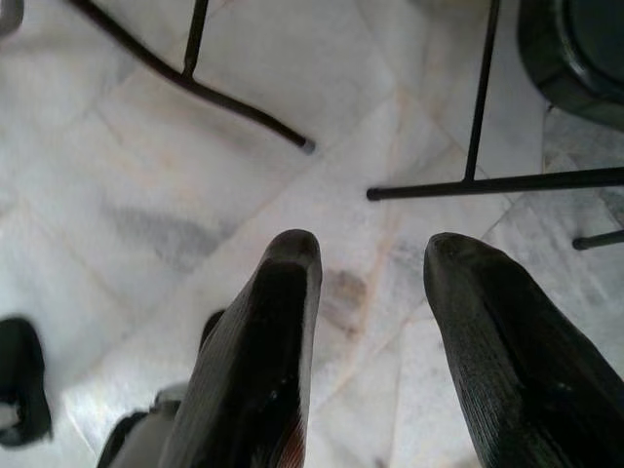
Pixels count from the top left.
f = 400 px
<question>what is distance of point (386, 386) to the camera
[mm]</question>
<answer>692 mm</answer>
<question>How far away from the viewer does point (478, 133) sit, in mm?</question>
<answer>573 mm</answer>
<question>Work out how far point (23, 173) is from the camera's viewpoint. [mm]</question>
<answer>644 mm</answer>
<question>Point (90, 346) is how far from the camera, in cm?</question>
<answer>62.9 cm</answer>
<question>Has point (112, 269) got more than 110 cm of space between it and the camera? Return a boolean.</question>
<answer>false</answer>
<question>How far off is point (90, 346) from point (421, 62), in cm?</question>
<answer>77.7 cm</answer>
